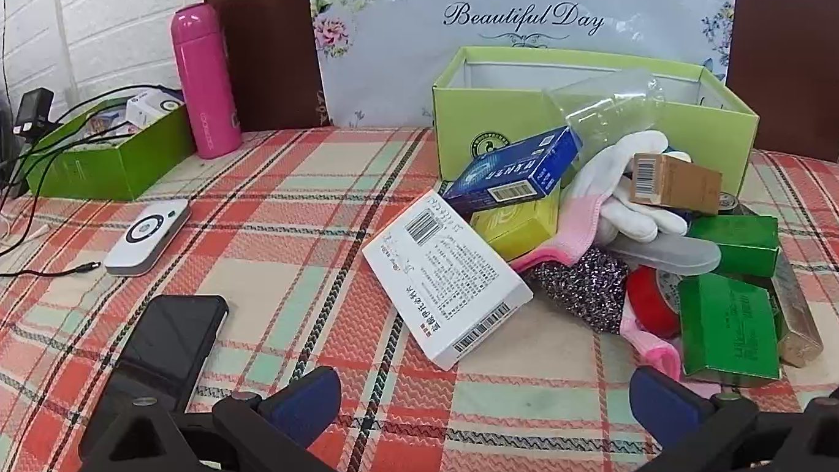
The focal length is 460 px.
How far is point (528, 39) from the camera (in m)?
0.457
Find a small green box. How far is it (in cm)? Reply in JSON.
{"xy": [110, 156], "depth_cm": 37.2}
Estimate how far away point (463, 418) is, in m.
0.223
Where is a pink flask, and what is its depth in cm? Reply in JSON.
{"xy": [205, 83], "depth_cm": 44.4}
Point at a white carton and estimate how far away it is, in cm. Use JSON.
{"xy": [447, 273], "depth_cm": 26.4}
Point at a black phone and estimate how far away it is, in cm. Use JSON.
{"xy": [165, 341], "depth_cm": 24.4}
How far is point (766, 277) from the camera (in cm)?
25.3
